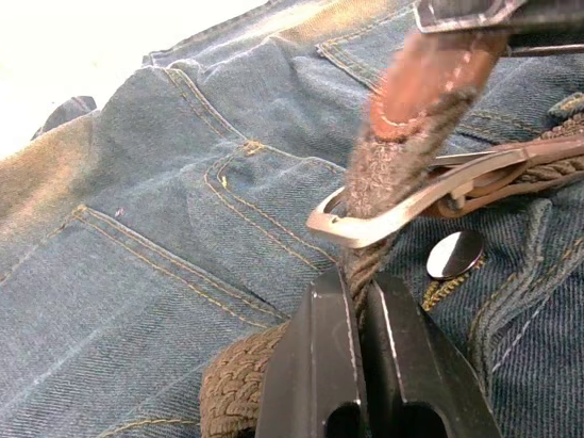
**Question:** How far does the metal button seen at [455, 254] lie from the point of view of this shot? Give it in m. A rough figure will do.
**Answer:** 0.11 metres

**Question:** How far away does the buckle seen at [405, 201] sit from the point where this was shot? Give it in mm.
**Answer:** 75 millimetres

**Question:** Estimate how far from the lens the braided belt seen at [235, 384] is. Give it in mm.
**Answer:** 82 millimetres

